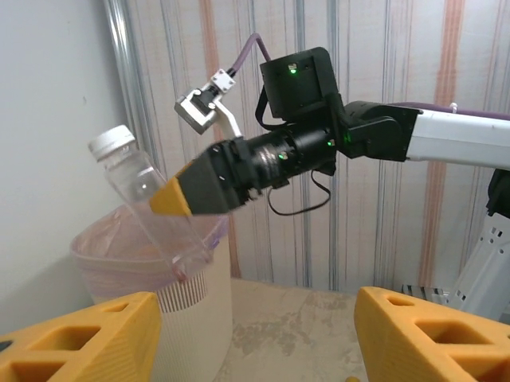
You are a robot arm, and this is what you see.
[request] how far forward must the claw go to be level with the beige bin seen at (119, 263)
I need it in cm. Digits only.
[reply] 28.3
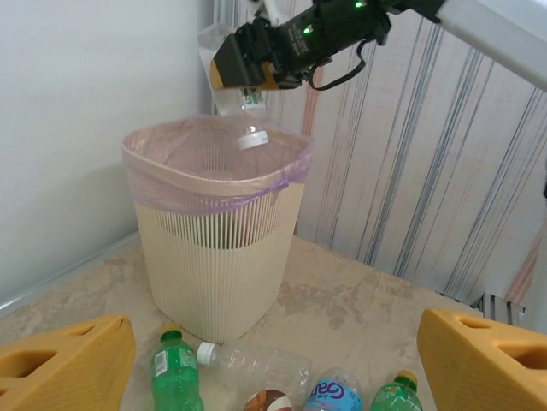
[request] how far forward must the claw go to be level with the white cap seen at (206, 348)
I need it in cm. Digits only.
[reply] 26.8
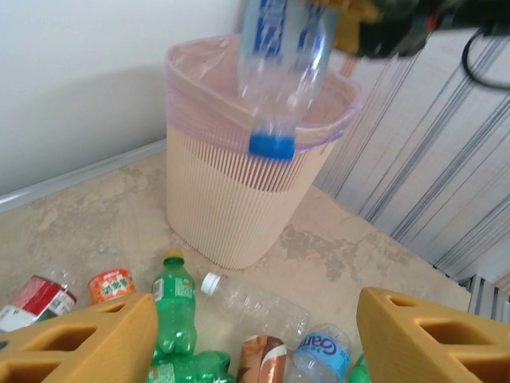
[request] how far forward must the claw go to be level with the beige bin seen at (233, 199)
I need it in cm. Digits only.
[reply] 30.2
